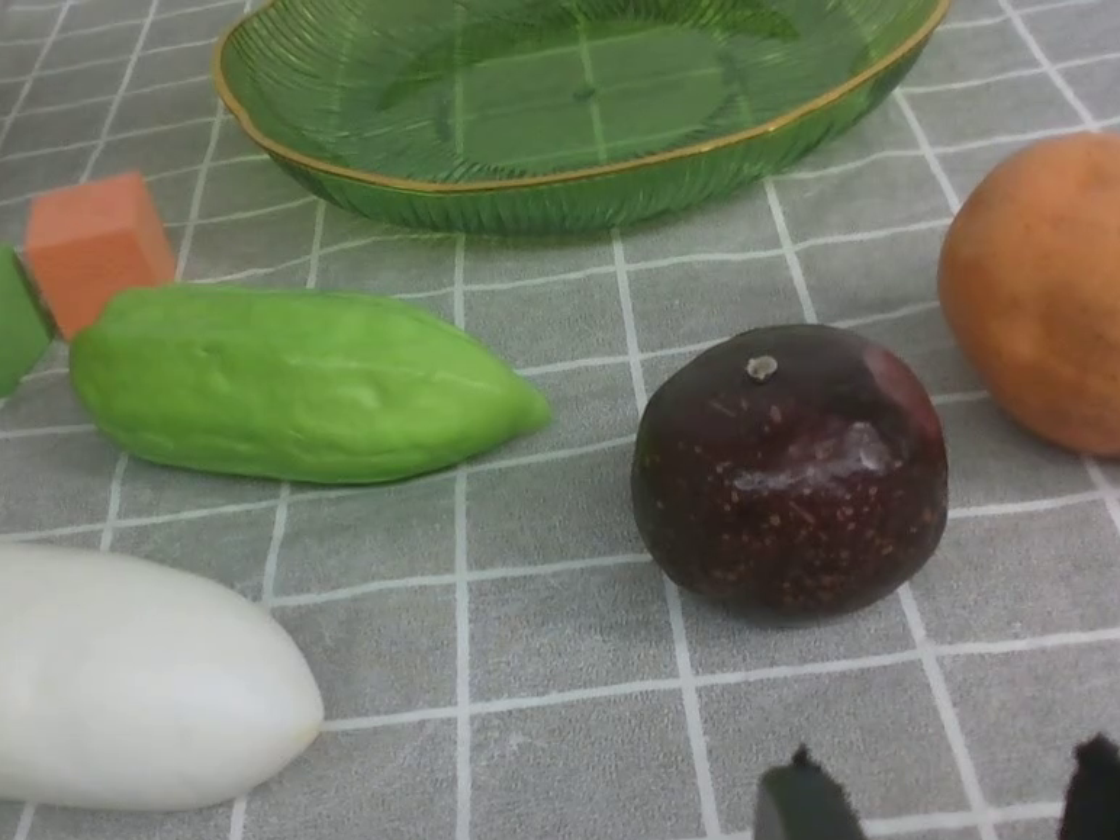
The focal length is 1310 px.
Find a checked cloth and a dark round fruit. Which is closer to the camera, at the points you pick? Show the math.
Checked cloth: at (493, 726), depth ~ 27.8 cm
Dark round fruit: at (791, 472), depth ~ 25.3 cm
Comparison: 25.3 < 27.8
Answer: dark round fruit
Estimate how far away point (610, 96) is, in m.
0.465
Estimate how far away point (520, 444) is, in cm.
34.2
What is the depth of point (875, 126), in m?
0.421
